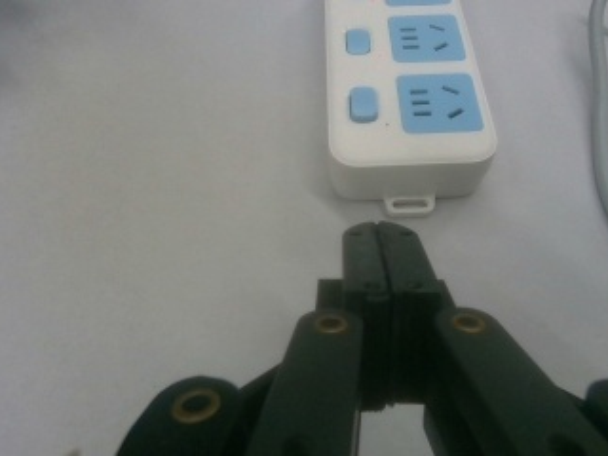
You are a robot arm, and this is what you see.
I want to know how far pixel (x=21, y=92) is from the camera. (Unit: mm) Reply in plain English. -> Along the camera's viewing axis, pixel (x=21, y=92) is 242 mm out.
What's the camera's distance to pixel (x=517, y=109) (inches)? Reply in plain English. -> The depth of pixel (x=517, y=109) is 8.2 in.
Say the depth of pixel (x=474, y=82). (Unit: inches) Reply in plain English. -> The depth of pixel (x=474, y=82) is 7.1 in.
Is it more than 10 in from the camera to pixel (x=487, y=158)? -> no
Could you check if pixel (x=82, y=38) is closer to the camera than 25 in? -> yes
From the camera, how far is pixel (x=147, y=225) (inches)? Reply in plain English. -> The distance between the lens and pixel (x=147, y=225) is 7.7 in.
